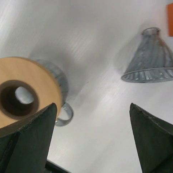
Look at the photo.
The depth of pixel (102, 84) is 29.6 cm.
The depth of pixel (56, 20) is 26.5 cm.
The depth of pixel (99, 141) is 33.9 cm.
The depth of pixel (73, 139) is 34.4 cm.
